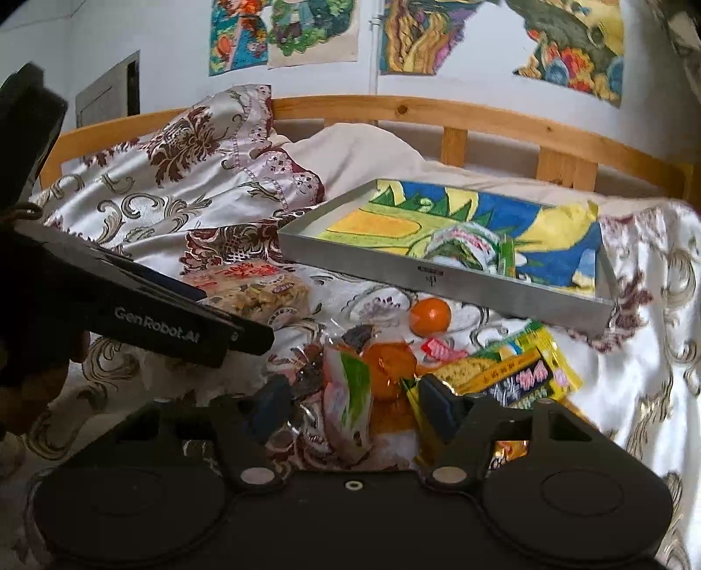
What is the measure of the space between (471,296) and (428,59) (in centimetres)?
57.0

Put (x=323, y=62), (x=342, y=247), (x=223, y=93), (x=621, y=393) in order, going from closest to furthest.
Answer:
1. (x=621, y=393)
2. (x=342, y=247)
3. (x=223, y=93)
4. (x=323, y=62)

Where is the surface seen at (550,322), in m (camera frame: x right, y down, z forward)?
(0.166, 0.015, 0.241)

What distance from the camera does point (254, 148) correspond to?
1.772 ft

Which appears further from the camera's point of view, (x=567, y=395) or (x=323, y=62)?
(x=323, y=62)

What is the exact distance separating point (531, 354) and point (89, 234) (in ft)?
1.60

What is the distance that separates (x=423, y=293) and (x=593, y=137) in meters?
0.48

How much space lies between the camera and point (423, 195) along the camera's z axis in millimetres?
493

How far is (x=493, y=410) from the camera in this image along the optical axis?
0.277 feet

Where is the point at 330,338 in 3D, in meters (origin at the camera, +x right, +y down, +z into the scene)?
(-0.016, 0.024, 0.226)

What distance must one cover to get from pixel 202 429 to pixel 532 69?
0.74m

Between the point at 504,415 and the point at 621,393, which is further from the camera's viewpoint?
the point at 621,393

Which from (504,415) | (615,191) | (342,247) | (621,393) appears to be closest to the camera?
(504,415)

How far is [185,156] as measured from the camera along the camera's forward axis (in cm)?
46.8

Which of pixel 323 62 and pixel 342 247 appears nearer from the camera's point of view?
pixel 342 247

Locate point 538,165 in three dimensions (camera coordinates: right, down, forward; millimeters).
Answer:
(340, -254, 497)

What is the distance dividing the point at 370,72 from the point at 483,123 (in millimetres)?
287

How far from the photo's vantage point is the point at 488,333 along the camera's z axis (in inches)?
8.86

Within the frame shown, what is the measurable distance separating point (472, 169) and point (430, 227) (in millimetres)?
252

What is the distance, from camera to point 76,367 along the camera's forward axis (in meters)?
0.18

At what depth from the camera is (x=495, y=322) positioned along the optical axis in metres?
0.25

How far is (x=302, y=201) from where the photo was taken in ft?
1.60

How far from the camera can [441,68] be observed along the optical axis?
1.753 feet
